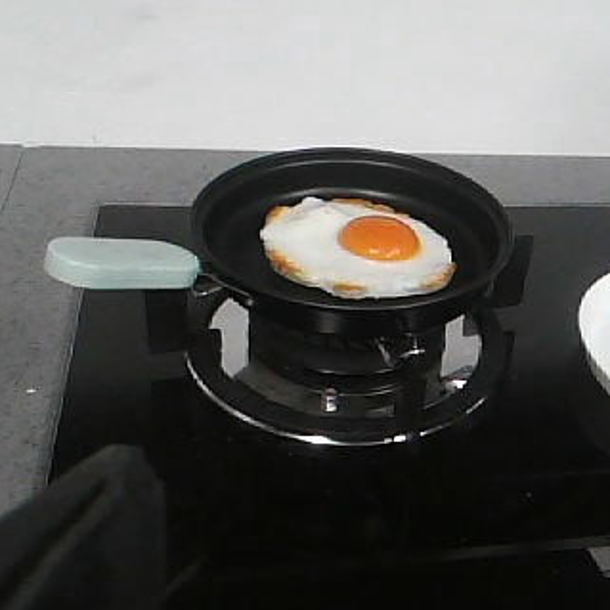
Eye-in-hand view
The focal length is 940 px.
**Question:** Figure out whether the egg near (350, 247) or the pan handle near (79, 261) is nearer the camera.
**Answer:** The pan handle

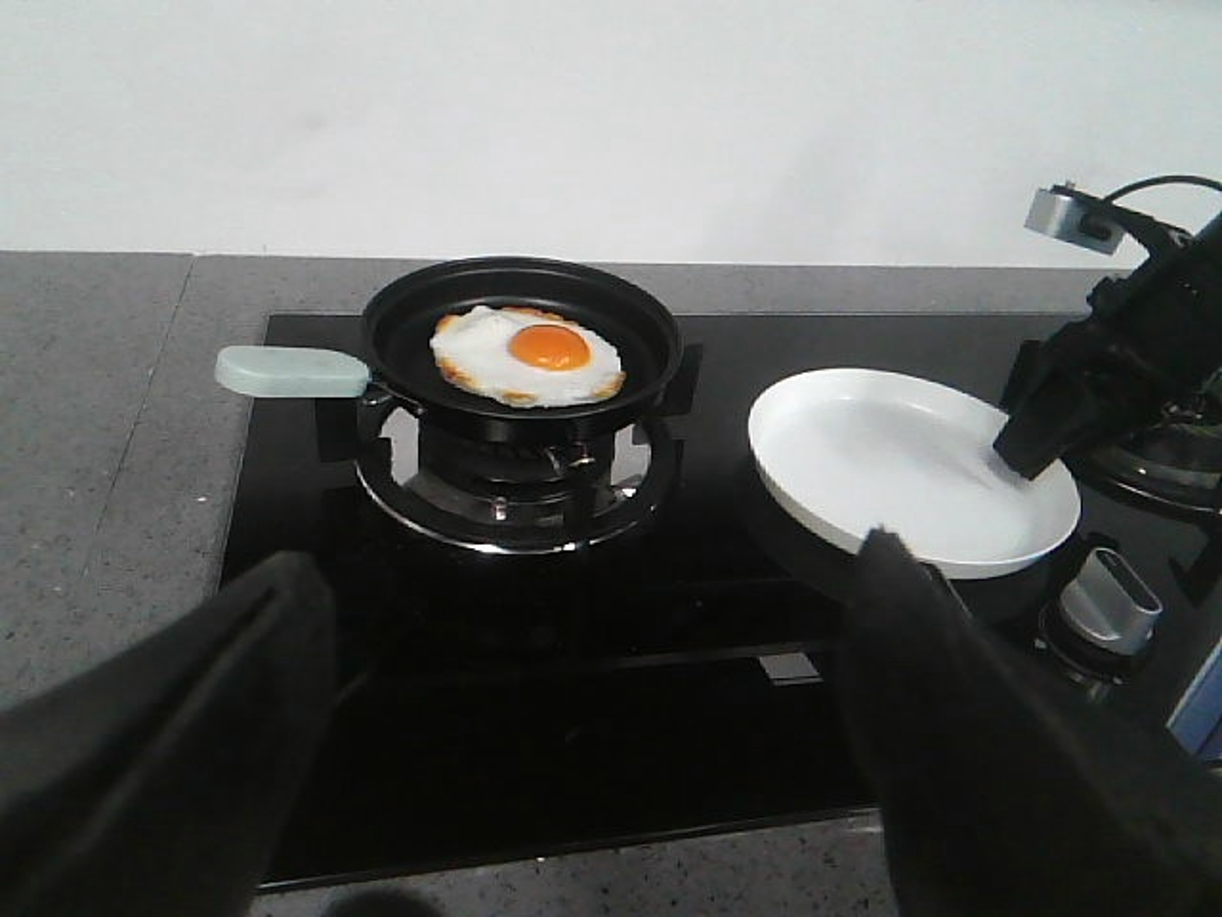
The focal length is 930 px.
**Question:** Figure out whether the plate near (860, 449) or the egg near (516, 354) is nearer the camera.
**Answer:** The egg

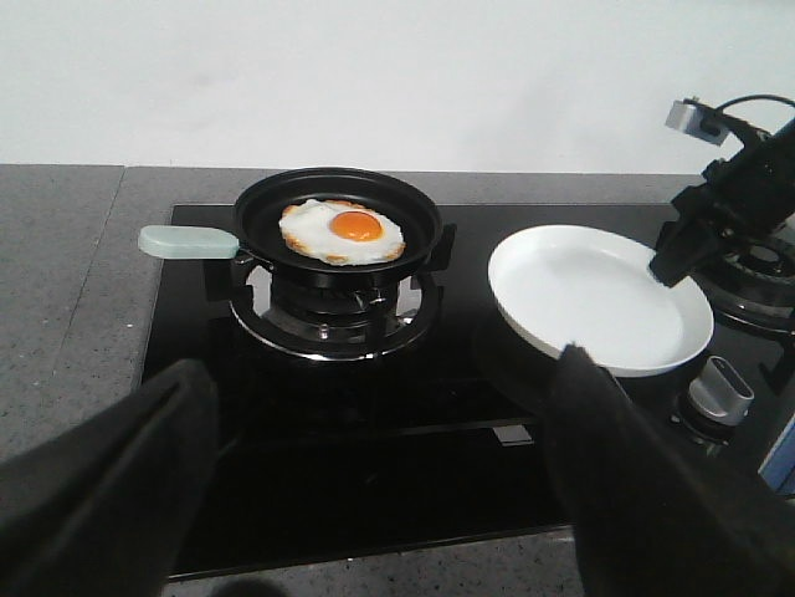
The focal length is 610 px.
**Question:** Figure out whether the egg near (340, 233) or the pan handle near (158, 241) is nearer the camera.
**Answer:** The pan handle

